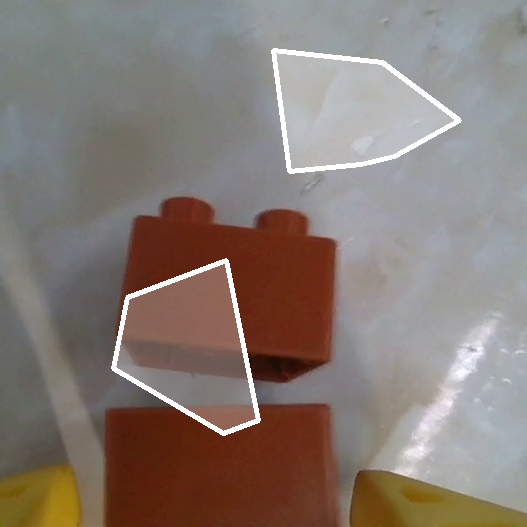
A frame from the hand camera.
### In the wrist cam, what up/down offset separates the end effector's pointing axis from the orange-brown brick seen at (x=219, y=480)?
up 0.018 metres

